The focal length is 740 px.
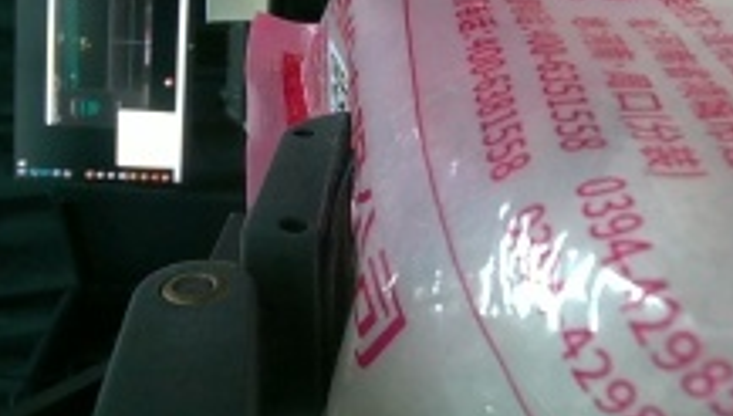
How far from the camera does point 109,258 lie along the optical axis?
1880 millimetres

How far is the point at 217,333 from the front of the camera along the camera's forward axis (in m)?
0.073

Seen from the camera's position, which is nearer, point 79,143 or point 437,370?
point 437,370

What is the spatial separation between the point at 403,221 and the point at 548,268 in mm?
20

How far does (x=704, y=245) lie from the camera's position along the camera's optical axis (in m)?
0.065

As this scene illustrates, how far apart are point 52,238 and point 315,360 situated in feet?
6.436

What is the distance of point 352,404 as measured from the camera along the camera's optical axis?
0.081 m

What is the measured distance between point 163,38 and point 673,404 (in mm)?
1716

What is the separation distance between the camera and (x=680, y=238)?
0.066 metres

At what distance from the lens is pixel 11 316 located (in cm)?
191.9

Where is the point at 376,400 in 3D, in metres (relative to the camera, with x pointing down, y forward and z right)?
(0.020, 0.079, 0.001)

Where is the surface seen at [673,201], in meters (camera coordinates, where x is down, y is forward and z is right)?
(-0.001, 0.068, 0.029)

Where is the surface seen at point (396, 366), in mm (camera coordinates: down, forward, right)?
(17, 78, 3)

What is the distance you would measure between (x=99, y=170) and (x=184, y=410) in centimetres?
178.1

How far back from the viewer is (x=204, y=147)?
174.5 cm

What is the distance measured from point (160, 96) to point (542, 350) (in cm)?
171.8

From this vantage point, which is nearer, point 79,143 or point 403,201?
point 403,201

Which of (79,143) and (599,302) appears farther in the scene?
(79,143)

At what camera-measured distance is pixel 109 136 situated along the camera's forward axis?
1713 millimetres

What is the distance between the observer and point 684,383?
0.200 feet
